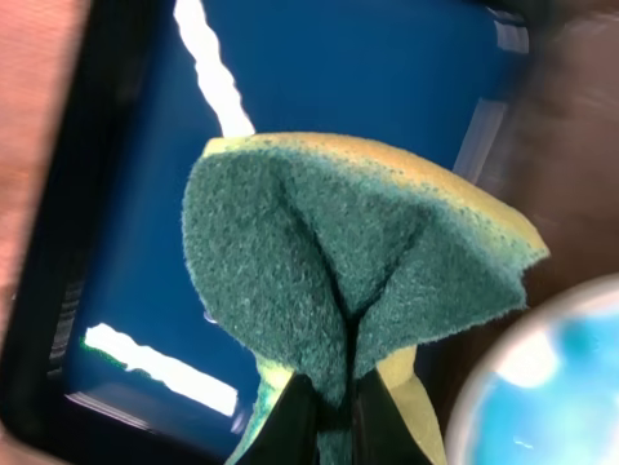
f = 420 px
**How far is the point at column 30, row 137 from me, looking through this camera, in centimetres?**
About 23.6 centimetres

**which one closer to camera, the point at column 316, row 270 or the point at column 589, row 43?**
The point at column 316, row 270

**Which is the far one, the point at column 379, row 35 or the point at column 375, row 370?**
The point at column 379, row 35

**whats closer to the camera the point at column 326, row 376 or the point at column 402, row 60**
The point at column 326, row 376

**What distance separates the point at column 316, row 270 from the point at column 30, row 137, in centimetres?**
About 22.0 centimetres

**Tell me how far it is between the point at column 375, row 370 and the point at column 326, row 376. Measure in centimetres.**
About 1.0 centimetres

